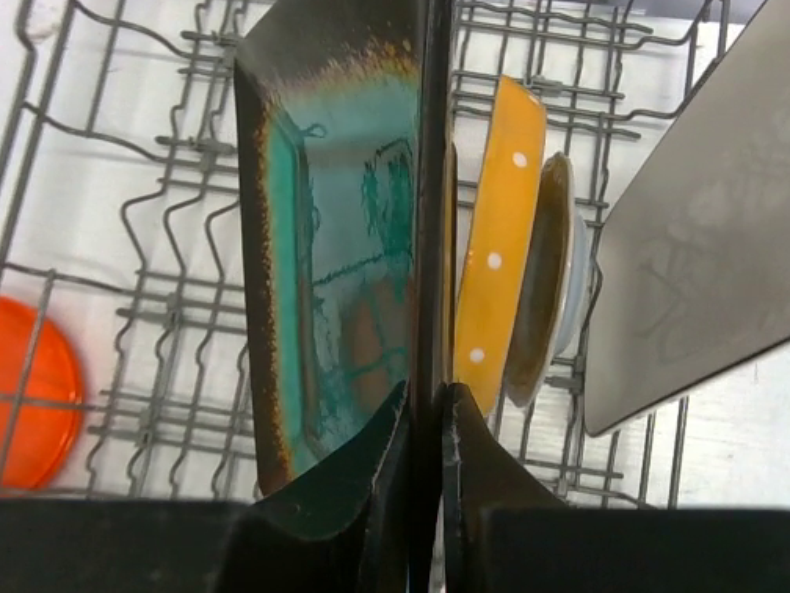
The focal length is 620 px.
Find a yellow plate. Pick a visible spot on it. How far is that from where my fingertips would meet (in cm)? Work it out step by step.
Where the fingertips would meet: at (432, 398), depth: about 14.9 cm
Yellow plate: at (514, 148), depth: about 25.8 cm
Forward = object depth - fingertip depth = 25.8 - 14.9 = 10.9 cm
Right of the fingertips: about 3.0 cm
Down from the fingertips: about -9.3 cm
Distance = sqrt(forward^2 + right^2 + down^2) = sqrt(10.9^2 + 3.0^2 + (-9.3)^2) = 14.6 cm
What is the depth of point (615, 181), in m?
0.446
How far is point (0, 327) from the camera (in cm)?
42.1
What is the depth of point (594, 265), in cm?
42.9
